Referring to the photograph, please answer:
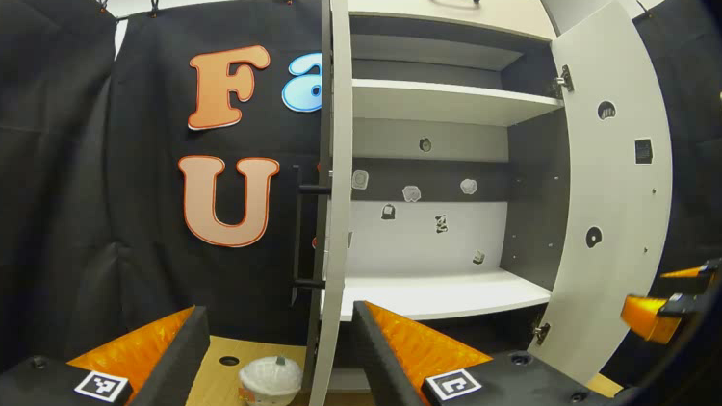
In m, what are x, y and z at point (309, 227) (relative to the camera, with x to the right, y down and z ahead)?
(-0.141, 0.079, 0.850)

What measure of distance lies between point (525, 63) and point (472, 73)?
0.177 meters

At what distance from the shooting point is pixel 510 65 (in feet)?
2.457

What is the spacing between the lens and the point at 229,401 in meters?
0.545

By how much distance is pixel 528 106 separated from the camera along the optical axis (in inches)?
23.85

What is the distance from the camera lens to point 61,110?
20.00 inches

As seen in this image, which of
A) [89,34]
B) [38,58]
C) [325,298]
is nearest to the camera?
[325,298]

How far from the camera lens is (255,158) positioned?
831mm

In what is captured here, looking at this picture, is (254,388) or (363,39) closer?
(254,388)

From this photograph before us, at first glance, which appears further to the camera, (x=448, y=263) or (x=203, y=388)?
(x=448, y=263)

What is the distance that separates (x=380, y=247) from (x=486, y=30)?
0.674 metres

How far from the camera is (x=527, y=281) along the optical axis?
2.314ft

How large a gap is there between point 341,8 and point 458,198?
2.278 feet

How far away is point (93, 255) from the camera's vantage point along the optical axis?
650 millimetres

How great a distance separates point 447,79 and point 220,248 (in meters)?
0.875

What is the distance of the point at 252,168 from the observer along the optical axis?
831 millimetres

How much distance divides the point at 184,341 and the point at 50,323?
2.902ft

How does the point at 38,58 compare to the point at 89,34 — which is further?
the point at 89,34

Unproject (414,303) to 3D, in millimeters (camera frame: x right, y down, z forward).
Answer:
(114, 223, 576)

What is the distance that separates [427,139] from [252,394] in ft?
2.722

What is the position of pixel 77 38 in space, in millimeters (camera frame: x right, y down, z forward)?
(-854, -582, 514)

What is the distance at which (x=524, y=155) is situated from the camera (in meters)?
0.786

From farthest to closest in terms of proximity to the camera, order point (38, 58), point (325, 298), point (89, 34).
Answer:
point (89, 34) > point (38, 58) > point (325, 298)
